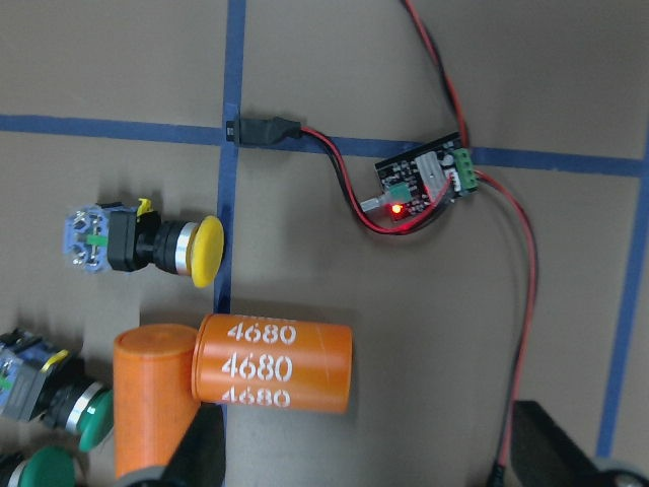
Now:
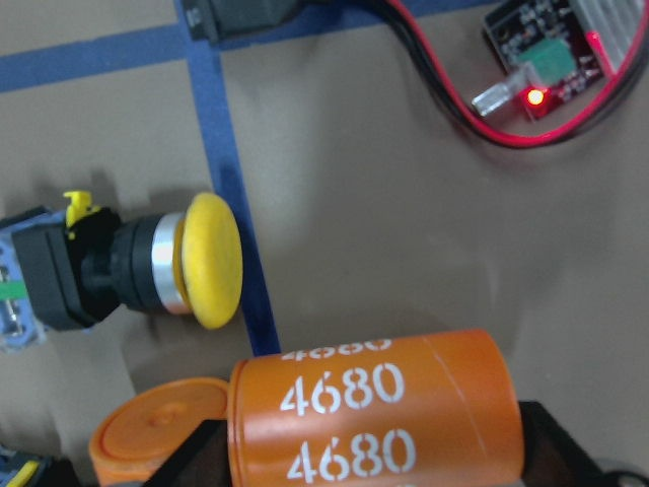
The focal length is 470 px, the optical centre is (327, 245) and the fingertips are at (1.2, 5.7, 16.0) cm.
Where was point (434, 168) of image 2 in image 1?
[337, 234]
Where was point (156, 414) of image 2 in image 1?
[153, 335]
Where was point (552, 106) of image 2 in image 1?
[404, 215]
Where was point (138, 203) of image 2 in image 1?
[173, 212]
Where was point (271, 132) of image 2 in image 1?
[255, 193]
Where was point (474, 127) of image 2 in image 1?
[358, 216]
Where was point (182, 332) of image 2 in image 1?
[177, 289]
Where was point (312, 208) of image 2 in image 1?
[268, 239]
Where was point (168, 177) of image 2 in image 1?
[194, 203]
